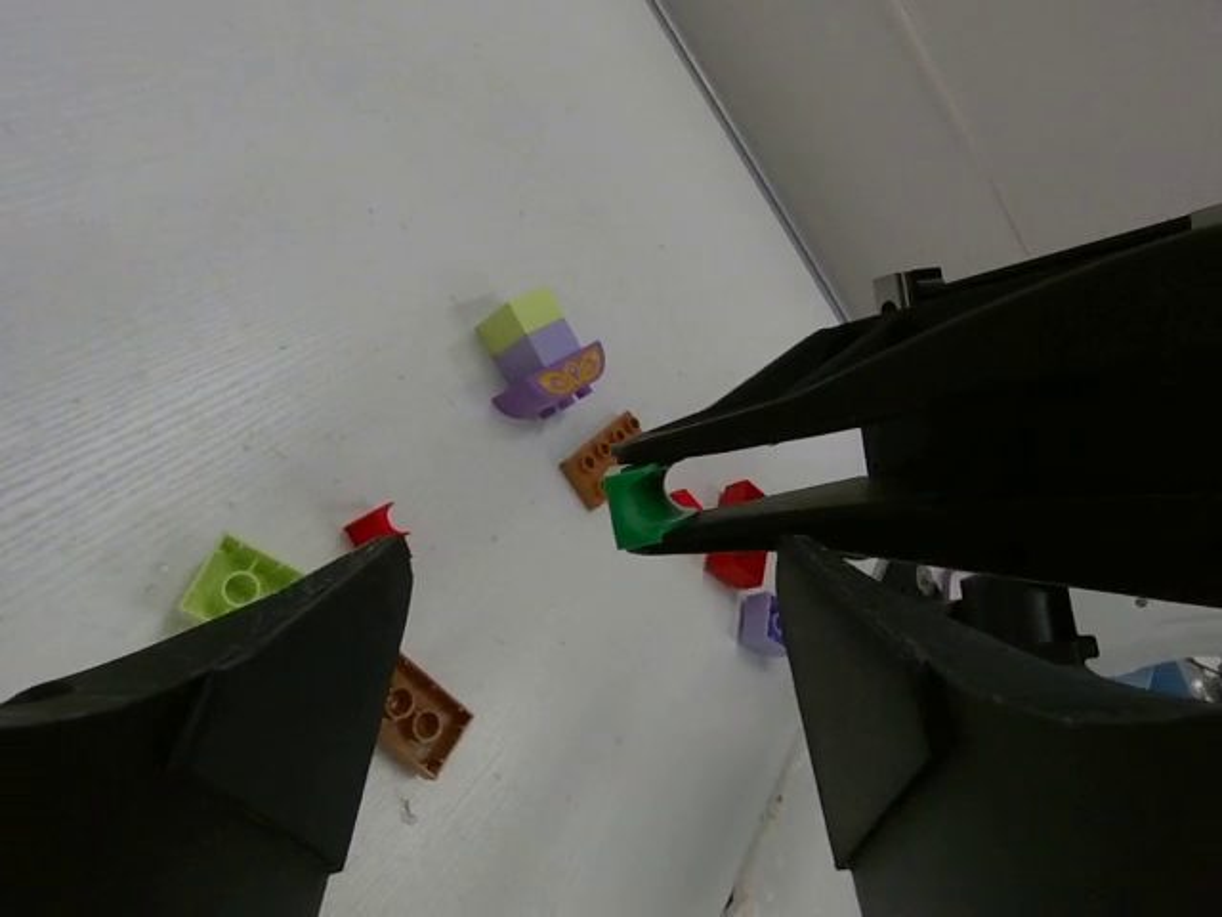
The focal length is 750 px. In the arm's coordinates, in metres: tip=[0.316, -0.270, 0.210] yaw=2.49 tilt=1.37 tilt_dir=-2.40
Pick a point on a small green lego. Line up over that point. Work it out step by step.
Small green lego: pixel (642, 511)
Where the gripper would land: (275, 673)
Gap right in the picture ≈ 0.016 m
Gap up in the picture ≈ 0.012 m
Picture right, in the arm's axes = (cos(yaw), sin(yaw)) = (cos(2.49), sin(2.49)) = (-0.795, 0.606)
Picture up, in the arm's axes = (-sin(yaw), cos(yaw)) = (-0.606, -0.795)
Move = gap right × picture right + gap up × picture up = 0.016 × (-0.795, 0.606) + 0.012 × (-0.606, -0.795) = (-0.020, 0.000) m
New position = tip + move = (0.316, -0.270) + (-0.020, 0.000) = (0.296, -0.270) m
Distance to move = √((-0.020)² + 0.000²) = 0.02000 m
Lined up before the move (within 0.02 m)? 0.02000 ≥ 0.02, so no
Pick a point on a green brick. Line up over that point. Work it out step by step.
Green brick: pixel (531, 310)
Where the gripper would land: (275, 673)
Gap right in the picture ≈ 0.087 m
Gap up in the picture ≈ 0.188 m
Picture right, in the arm's axes = (cos(yaw), sin(yaw)) = (cos(2.49), sin(2.49)) = (-0.795, 0.606)
Picture up, in the arm's axes = (-sin(yaw), cos(yaw)) = (-0.606, -0.795)
Move = gap right × picture right + gap up × picture up = 0.087 × (-0.795, 0.606) + 0.188 × (-0.606, -0.795) = (-0.183, -0.097) m
New position = tip + move = (0.316, -0.270) + (-0.183, -0.097) = (0.133, -0.367) m
Distance to move = √((-0.183)² + (-0.097)²) = 0.207 m
Lined up before the move (within 0.02 m)? 0.207 ≥ 0.02, so no
